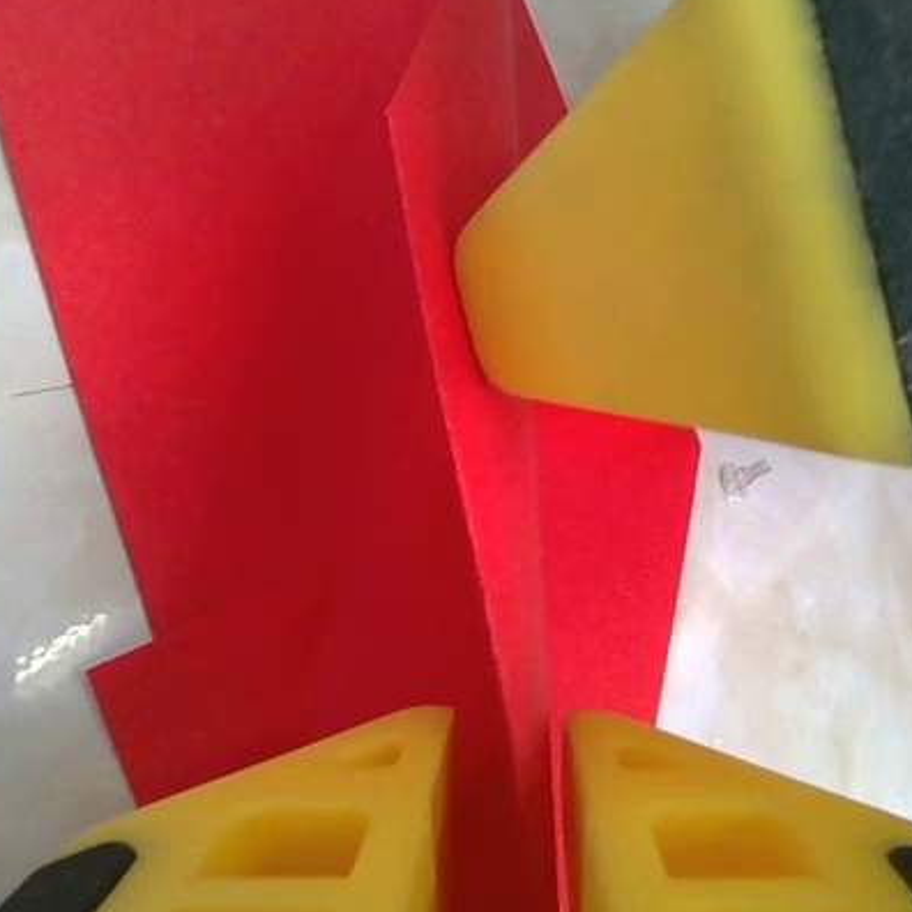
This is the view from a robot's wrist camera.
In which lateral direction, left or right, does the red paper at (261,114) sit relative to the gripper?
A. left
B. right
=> A. left
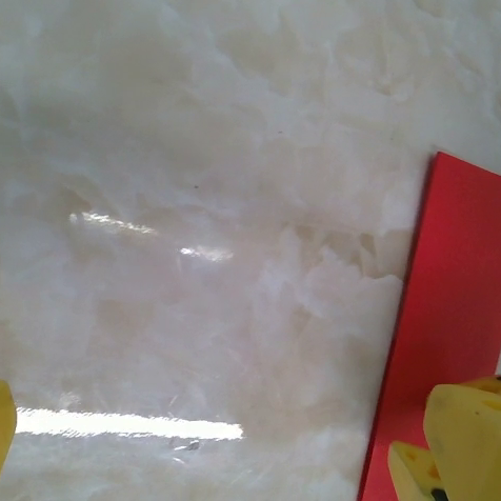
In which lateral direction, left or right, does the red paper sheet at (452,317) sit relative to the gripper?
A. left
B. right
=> B. right
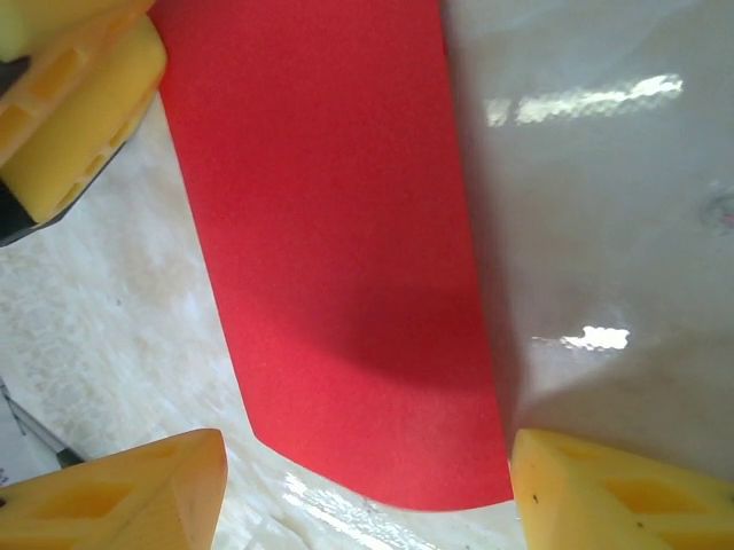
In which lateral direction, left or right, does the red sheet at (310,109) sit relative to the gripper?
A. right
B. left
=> B. left
